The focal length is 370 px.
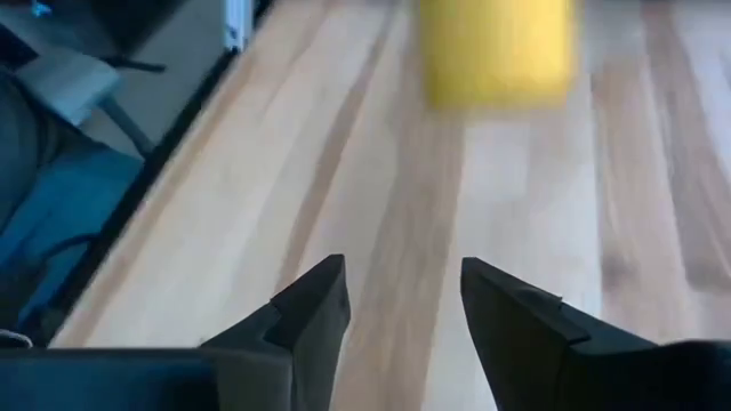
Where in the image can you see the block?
[497, 51]

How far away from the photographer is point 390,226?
0.246m

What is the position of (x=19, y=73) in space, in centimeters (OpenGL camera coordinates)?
(-53.9, 20.6, -56.4)

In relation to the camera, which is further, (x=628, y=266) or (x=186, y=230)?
(x=186, y=230)

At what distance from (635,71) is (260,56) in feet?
1.086

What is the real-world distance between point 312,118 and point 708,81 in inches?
12.00

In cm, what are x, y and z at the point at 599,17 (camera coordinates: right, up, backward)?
(20.5, 17.1, -33.1)

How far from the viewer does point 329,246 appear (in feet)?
0.801

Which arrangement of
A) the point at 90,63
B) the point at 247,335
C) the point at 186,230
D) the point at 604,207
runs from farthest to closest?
the point at 90,63 → the point at 186,230 → the point at 604,207 → the point at 247,335

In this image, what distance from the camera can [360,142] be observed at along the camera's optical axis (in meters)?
0.289

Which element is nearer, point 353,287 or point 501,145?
point 353,287

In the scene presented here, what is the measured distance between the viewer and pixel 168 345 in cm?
22.2

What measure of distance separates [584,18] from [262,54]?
304 millimetres

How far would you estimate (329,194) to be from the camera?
0.872ft

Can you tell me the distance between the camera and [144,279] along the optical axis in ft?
0.816

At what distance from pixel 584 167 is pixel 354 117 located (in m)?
0.173

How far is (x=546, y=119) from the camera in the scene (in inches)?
10.91

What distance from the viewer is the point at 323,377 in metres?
0.080
